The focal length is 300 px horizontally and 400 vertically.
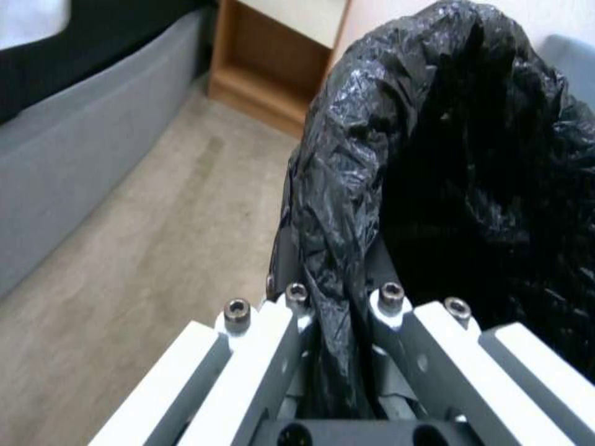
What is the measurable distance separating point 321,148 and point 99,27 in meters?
0.588

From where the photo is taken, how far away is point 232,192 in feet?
2.644

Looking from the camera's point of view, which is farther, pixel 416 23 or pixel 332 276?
pixel 416 23

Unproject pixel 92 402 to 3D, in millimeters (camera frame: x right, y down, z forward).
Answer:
(-283, 186, 414)

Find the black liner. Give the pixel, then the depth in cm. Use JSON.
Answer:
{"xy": [337, 261], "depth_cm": 9.8}

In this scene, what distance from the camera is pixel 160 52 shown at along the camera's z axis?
742 mm

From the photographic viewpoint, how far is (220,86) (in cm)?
108.3

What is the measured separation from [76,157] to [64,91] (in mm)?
81

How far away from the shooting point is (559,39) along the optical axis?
3.854ft

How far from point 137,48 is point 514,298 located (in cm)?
76.0

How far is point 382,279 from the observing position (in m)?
0.101

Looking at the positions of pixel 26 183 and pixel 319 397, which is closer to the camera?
pixel 319 397

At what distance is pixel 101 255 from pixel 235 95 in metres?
0.680

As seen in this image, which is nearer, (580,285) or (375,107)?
(375,107)

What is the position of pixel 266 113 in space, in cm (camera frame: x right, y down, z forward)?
(-11.3, -30.2, 111.5)

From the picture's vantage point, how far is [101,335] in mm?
471

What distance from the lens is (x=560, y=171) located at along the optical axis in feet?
0.577

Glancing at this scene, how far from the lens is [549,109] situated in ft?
0.558
